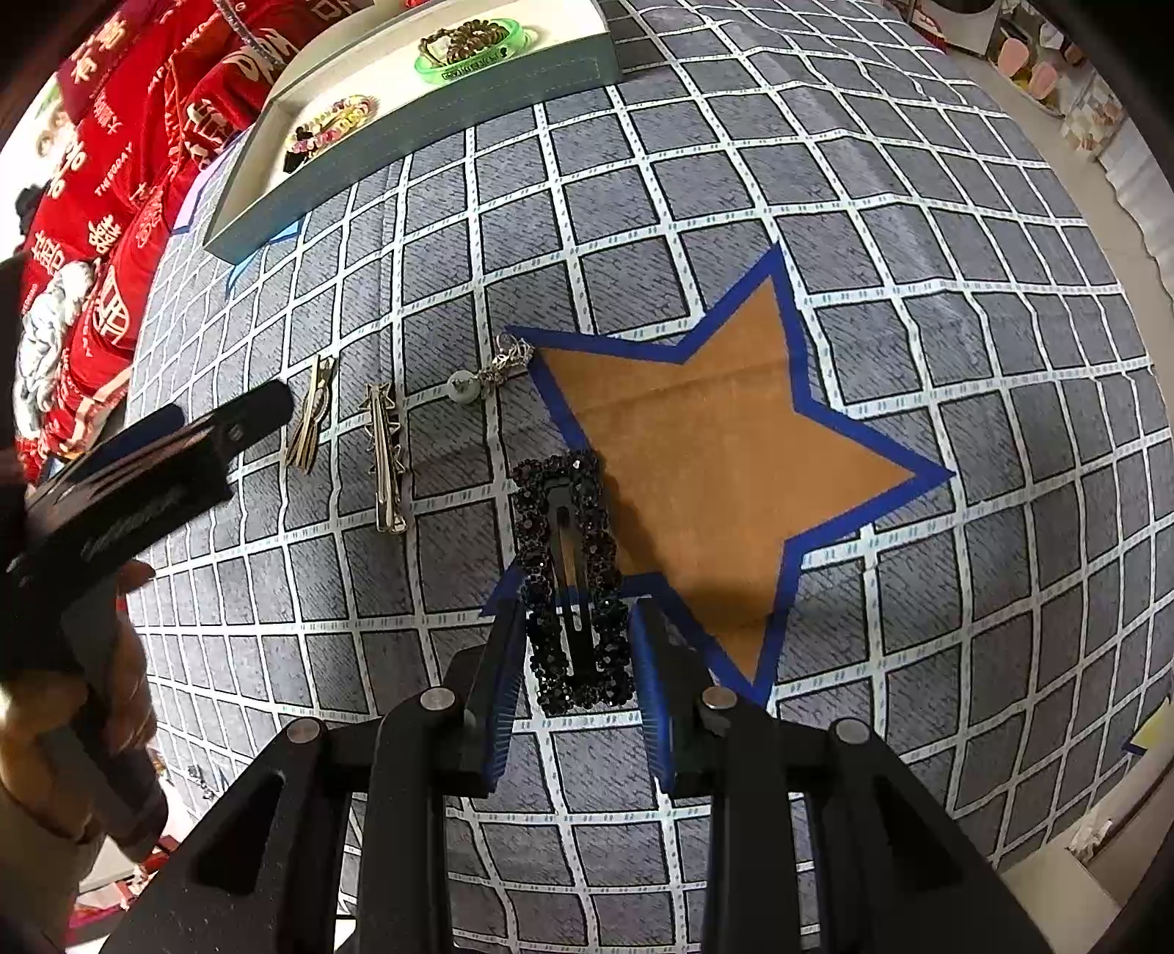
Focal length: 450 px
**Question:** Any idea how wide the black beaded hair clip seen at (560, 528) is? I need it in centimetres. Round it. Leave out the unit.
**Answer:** 3

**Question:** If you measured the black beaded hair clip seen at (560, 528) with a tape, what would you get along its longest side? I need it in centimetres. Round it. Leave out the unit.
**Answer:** 8

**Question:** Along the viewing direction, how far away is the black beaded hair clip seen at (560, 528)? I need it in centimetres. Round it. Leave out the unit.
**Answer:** 14

